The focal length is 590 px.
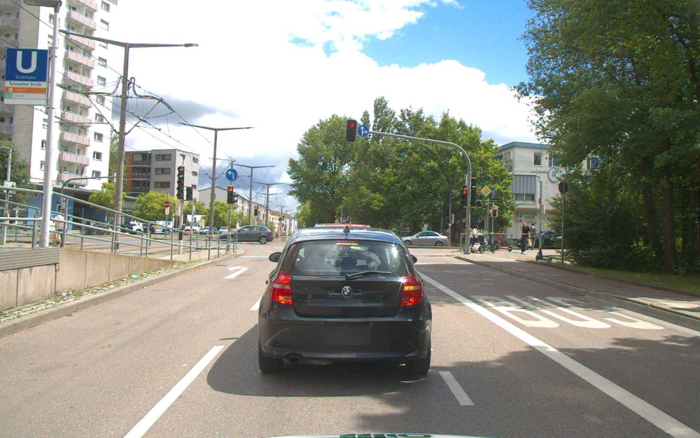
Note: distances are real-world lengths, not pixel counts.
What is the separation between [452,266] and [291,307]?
16611mm

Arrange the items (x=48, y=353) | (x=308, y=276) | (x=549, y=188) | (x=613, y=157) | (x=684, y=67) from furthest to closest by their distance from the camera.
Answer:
(x=549, y=188) → (x=613, y=157) → (x=684, y=67) → (x=48, y=353) → (x=308, y=276)

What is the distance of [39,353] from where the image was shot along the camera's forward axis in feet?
21.8

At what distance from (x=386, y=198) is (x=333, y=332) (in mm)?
60465

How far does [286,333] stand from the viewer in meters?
5.32

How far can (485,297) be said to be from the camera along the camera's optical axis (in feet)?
40.6

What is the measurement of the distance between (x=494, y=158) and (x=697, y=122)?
183 ft

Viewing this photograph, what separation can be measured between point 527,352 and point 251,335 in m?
3.52

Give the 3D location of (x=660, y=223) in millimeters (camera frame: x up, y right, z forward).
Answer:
(-274, 10495, 20289)

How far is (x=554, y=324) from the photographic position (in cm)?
905

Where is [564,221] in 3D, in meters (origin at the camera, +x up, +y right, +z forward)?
(-0.22, 8.18, 23.04)

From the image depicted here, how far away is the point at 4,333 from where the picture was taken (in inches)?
291

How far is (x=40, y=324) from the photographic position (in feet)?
27.0

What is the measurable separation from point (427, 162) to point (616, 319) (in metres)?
51.5

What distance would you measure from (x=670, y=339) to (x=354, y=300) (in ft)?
17.1

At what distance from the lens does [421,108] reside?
71590mm

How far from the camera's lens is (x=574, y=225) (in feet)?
73.0

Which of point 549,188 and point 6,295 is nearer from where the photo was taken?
point 6,295

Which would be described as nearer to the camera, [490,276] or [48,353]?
[48,353]

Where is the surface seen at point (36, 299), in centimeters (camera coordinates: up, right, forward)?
(-127, -504, 929)

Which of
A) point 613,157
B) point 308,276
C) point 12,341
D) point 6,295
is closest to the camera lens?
point 308,276

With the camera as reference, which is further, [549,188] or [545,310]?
[549,188]

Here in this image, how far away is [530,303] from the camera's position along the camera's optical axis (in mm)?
11496
